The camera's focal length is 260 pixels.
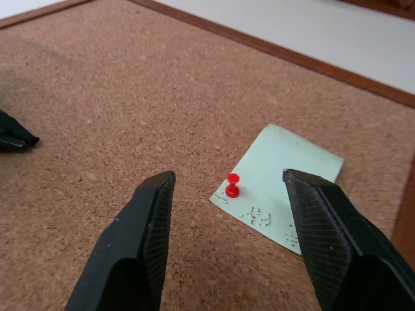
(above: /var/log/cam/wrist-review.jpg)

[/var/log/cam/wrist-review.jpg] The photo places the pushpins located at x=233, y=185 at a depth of 134 mm.
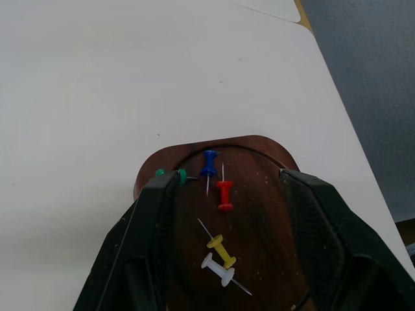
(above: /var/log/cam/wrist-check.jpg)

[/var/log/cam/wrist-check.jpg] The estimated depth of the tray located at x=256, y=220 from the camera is 132 mm.
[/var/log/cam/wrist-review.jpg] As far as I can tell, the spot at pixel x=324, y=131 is 171 mm from the camera.
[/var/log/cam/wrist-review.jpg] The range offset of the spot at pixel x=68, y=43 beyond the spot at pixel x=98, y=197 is 105 mm.
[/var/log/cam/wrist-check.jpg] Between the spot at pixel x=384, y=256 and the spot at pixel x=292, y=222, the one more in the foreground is the spot at pixel x=384, y=256.
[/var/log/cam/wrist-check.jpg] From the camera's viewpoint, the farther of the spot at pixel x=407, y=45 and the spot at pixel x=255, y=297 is the spot at pixel x=407, y=45.
